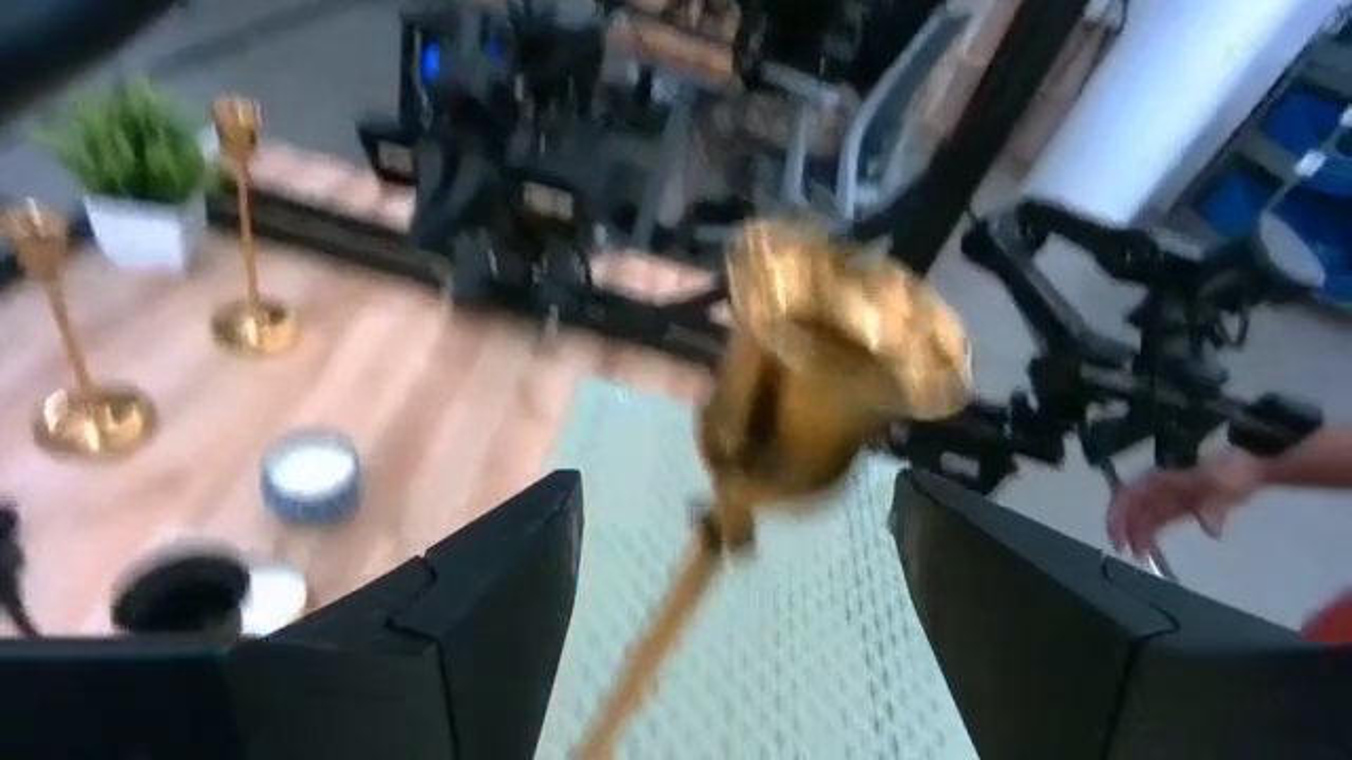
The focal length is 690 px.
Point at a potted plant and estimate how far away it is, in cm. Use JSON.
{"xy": [123, 146], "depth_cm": 55.1}
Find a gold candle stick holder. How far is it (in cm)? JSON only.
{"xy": [96, 419], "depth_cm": 49.4}
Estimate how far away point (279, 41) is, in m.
3.341
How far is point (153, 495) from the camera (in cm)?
47.7
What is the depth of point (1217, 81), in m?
3.119
